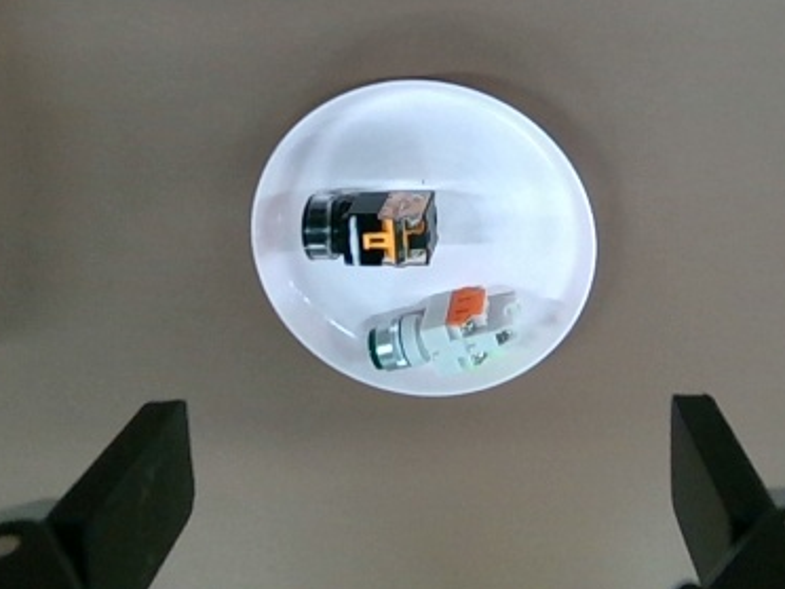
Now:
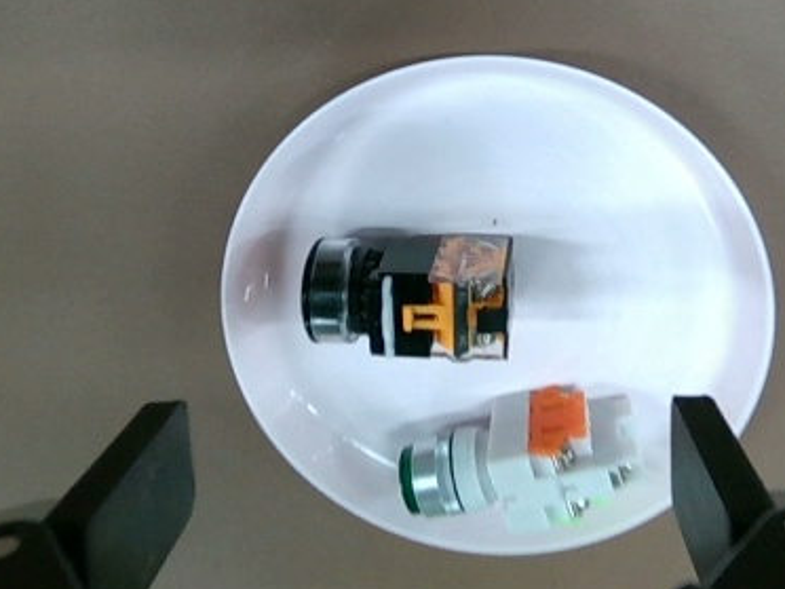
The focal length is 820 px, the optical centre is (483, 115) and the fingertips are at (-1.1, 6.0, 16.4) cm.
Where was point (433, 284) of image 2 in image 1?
[381, 220]
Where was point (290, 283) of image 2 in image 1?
[294, 223]
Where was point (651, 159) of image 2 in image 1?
[522, 144]
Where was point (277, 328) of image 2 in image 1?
[287, 252]
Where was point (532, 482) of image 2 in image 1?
[449, 342]
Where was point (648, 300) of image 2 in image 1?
[524, 231]
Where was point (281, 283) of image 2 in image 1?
[289, 223]
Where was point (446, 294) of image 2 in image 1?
[389, 226]
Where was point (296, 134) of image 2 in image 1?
[295, 130]
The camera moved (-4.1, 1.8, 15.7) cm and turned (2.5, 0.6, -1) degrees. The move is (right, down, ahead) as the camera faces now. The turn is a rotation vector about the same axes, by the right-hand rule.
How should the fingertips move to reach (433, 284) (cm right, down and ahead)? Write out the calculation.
Same point in image 1: (381, 220)
Lens distortion: small
Corrected for the turn = (381, 220) rotated by (-2.5, -0.6, 1) degrees = (369, 255)
Disparity in x = 369 − 433 = -64 px
Pixels from centre = 369 − 483 = -114 px
Depth = (focal length × move right − pixels from centre × move ahead) / disparity = (820 × (-4.1) − (-114) × 15.7) / (-64) = (-3362 − (-1789.8)) / (-64) = -1572.2 / (-64) = 24.6 cm
Right of the camera = (x − centre x) × depth / focal length = (433 − 483) × 24.6 / 820 = -1.5 cm
Down from the camera = (y − centre y) × depth / focal length = (284 − 115) × 24.6 / 820 = 5.1 cm
Offset = (right, down, depth) − fingertips = (-1.5, 5.1, 24.6) − (-1.1, 6.0, 16.4) = (-0.4, -0.9, 8.2) cm
Between the fingers? no
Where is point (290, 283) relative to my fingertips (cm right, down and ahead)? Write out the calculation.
Same point in image 1: (294, 223)
Lens distortion: small
Corrected for the turn = (294, 223) rotated by (-2.5, -0.6, 1) degrees = (281, 257)
Disparity in y = 257 − 283 = -26 px
Pixels from centre = 257 − 115 = 142 px
Depth = (focal length × move down − pixels from centre × move ahead) / disparity = (820 × 1.8 − 142 × 15.7) / (-26) = (1476 − 2229.4) / (-26) = -753.4 / (-26) = 29.0 cm
Right of the camera = (x − centre x) × depth / focal length = (290 − 483) × 29.0 / 820 = -6.8 cm
Down from the camera = (y − centre y) × depth / focal length = (283 − 115) × 29.0 / 820 = 5.9 cm
Offset = (right, down, depth) − fingertips = (-6.8, 5.9, 29.0) − (-1.1, 6.0, 16.4) = (-5.7, -0.1, 12.6) cm
Between the fingers? no
